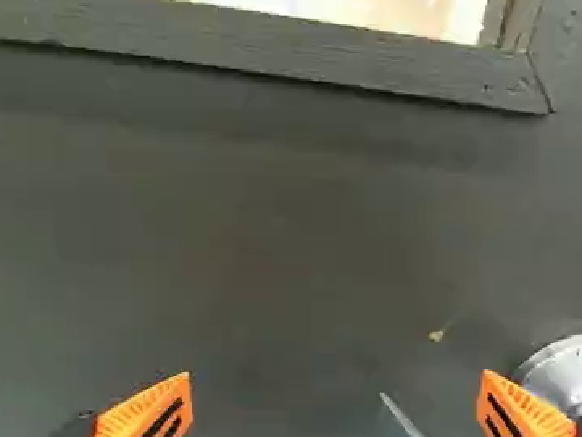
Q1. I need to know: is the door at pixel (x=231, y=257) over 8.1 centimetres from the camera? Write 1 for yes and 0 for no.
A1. 1

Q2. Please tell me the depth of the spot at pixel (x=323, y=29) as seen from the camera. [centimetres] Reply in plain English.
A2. 16.3 centimetres, roughly.

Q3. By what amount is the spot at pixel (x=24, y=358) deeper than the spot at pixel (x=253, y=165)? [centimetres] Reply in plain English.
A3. I'd say 2.9 centimetres.

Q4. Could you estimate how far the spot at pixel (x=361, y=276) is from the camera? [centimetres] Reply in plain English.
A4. 18.5 centimetres or so.

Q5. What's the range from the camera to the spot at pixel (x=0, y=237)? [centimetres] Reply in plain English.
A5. It's about 19.3 centimetres away.

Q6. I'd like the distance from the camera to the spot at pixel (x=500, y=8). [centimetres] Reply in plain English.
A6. Somewhere near 16.8 centimetres.

